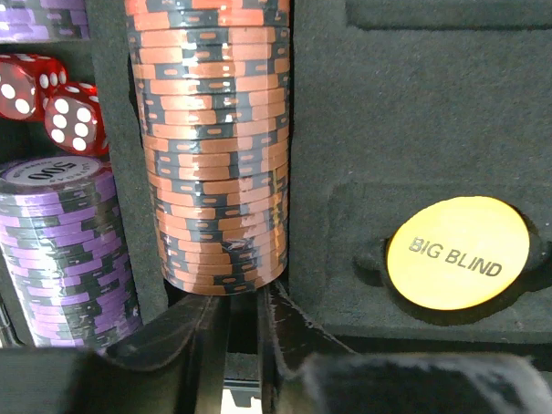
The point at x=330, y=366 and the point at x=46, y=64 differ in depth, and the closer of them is the point at x=330, y=366.
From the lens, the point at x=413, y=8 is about 0.103 meters away.
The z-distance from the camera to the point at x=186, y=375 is 0.064 meters.
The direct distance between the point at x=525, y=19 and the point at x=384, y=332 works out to 0.108 meters.
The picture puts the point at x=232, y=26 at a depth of 0.082 meters.
